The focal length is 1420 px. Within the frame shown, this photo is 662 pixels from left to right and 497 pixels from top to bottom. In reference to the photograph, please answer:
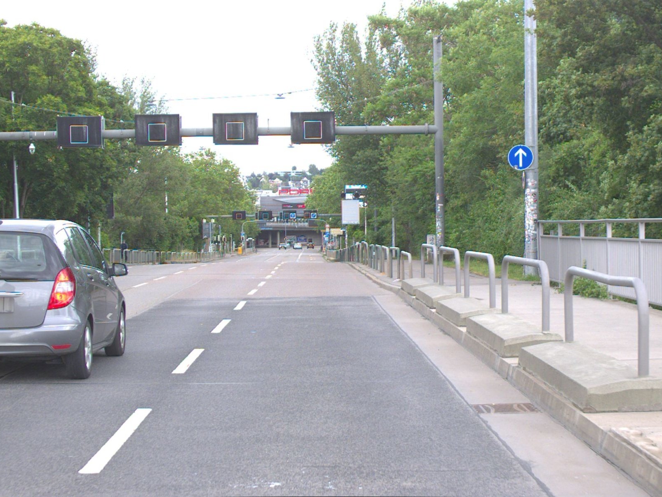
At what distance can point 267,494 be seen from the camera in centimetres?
802

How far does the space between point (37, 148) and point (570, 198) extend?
41617mm

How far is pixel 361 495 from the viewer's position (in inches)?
311

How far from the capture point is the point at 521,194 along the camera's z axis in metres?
42.7

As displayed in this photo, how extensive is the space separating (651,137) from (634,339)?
10.8 meters

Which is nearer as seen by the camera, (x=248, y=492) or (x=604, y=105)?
(x=248, y=492)

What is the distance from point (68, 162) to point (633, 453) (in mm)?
64789

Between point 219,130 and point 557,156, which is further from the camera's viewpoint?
point 219,130

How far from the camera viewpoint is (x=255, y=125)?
189ft

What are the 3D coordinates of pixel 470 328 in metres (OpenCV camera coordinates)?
(1.78, 1.01, 18.11)

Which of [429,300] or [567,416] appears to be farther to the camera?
[429,300]

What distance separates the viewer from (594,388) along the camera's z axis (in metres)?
10.1

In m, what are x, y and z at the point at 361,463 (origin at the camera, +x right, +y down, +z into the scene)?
(0.19, 1.35, 8.97)

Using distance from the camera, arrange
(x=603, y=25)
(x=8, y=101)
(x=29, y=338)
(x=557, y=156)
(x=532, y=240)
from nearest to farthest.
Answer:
(x=29, y=338)
(x=603, y=25)
(x=557, y=156)
(x=532, y=240)
(x=8, y=101)

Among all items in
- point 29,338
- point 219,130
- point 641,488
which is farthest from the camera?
point 219,130

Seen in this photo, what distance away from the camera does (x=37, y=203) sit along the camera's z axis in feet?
240

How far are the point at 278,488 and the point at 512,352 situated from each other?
649 centimetres

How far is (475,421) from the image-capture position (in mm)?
10915

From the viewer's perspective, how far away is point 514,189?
4265 centimetres

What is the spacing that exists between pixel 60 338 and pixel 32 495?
4757mm

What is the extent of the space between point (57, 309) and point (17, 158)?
6099 cm

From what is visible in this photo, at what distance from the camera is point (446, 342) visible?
709 inches

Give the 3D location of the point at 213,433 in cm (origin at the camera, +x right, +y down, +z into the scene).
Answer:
(-85, 132, 1025)
